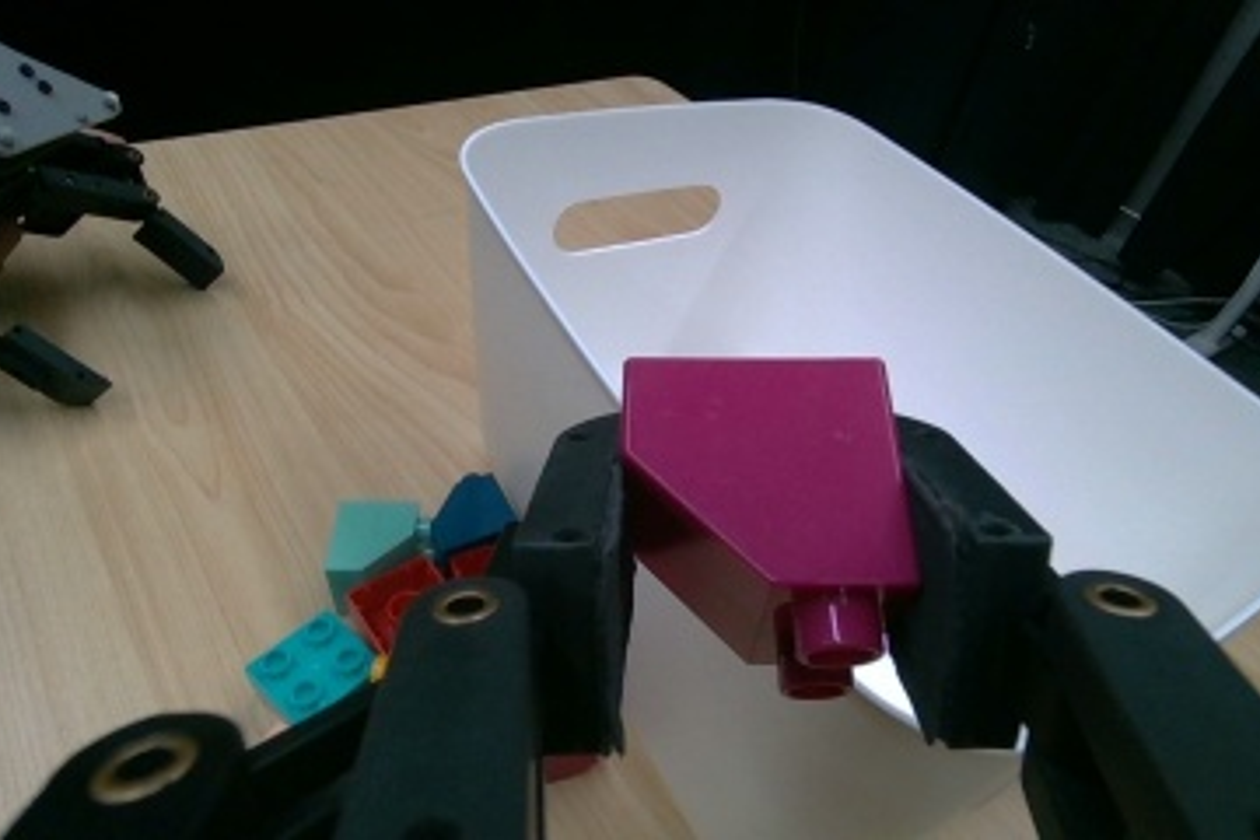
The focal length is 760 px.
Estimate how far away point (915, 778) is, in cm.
14.5
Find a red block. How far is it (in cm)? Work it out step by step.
Location: (379, 600)
Edges: (363, 631), (416, 557)
Span in pixels = √((416 - 363)² + (631 - 557)²) = 91 px
Actual span ≈ 3.1 cm
Depth = focal length × actual span / span in pixels = 760 × 3.1 / 91 = 25.9 cm
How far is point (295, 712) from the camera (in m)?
0.243
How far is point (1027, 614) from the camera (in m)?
0.073
